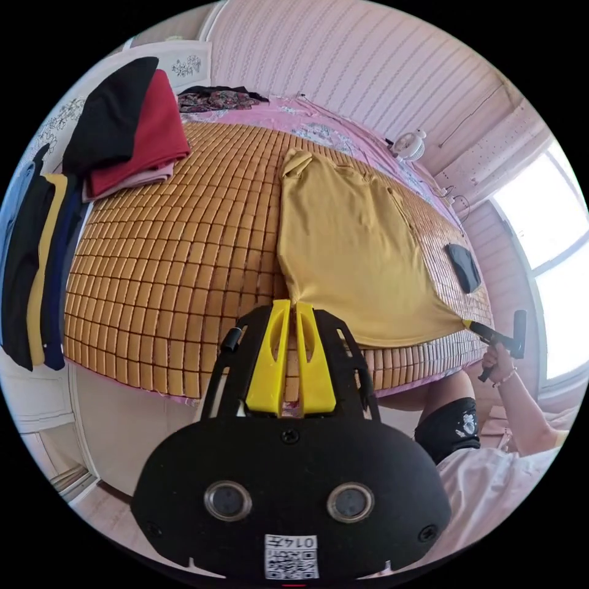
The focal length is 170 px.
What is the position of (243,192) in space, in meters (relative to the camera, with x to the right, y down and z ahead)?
(-0.144, -0.301, 0.415)

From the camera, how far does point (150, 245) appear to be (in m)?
0.294

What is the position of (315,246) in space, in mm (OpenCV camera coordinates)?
(47, -130, 407)

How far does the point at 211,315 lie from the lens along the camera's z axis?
0.301 m

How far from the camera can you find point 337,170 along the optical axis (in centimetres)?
56.4

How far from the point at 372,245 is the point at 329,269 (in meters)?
0.183

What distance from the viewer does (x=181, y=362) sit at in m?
0.258

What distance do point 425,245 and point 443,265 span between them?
16.3cm

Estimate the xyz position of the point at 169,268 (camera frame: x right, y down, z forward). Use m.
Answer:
(-0.260, -0.066, 0.298)

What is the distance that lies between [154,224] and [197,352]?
12.69 inches

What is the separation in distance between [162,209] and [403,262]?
719mm

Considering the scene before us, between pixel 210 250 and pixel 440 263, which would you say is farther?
pixel 440 263

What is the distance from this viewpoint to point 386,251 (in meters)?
0.481

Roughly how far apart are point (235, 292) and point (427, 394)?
0.860 meters

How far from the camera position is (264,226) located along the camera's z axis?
39.4 centimetres

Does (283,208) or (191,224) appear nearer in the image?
(191,224)

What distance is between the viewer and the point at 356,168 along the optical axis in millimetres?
689

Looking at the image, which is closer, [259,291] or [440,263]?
[259,291]

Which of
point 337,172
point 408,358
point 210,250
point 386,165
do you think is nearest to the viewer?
point 210,250

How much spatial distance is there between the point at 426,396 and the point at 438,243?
2.586ft

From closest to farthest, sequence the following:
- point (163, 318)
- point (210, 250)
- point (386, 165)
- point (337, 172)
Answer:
point (163, 318) < point (210, 250) < point (337, 172) < point (386, 165)

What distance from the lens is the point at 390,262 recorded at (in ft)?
1.549

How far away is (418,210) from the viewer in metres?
0.783
